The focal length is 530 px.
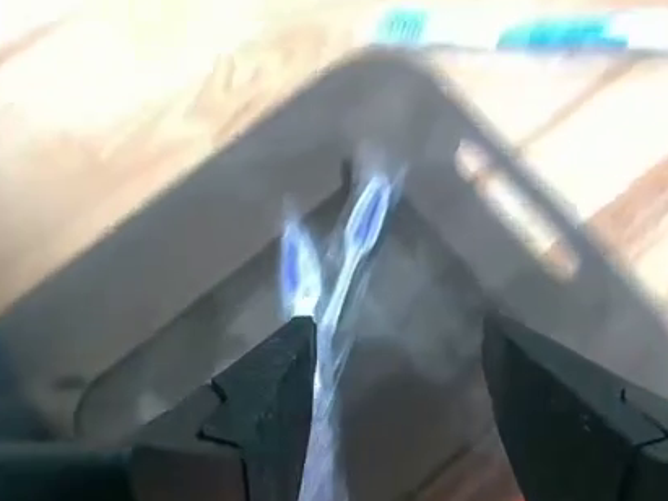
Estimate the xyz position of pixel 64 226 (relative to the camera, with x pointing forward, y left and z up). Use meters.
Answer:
(0.244, 0.124, 0.011)

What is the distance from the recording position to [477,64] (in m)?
0.251

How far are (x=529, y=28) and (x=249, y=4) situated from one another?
140 mm

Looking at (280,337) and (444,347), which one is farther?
(444,347)

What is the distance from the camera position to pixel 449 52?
0.252 m

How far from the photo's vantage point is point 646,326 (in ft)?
0.480

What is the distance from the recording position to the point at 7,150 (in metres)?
0.254

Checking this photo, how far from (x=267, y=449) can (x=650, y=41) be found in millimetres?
274

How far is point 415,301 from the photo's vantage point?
0.229 metres

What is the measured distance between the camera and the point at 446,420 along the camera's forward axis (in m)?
0.218

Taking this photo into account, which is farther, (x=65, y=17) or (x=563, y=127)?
(x=65, y=17)

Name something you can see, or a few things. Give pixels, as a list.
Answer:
- toothbrush (369, 217)

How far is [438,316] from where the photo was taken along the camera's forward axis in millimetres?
227

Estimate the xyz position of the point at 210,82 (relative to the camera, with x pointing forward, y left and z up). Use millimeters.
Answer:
(257, 60, 82)

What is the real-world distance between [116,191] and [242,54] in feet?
0.295

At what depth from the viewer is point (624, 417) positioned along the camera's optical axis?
64 millimetres

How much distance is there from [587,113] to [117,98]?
225mm

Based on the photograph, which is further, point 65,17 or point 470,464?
point 65,17
